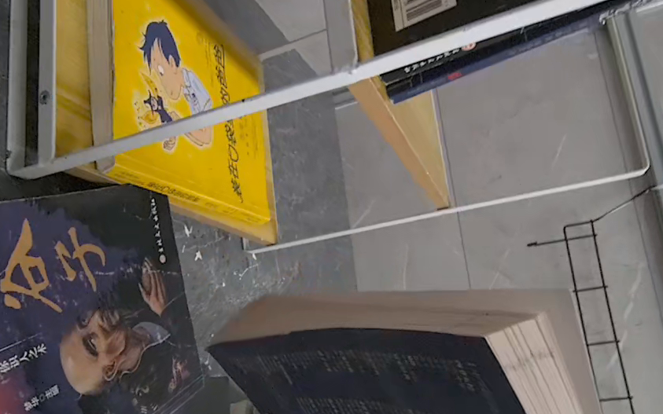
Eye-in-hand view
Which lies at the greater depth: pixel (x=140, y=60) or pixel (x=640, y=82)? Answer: Pixel (x=640, y=82), by depth.
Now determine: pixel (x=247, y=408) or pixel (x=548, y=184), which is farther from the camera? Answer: Looks like pixel (x=548, y=184).
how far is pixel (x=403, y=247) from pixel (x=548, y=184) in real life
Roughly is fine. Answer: Roughly 251 mm in a straight line.
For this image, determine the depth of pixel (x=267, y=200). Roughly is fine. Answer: It's 501 mm away.
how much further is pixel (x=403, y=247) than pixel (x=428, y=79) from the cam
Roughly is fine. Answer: Just about 707 mm.
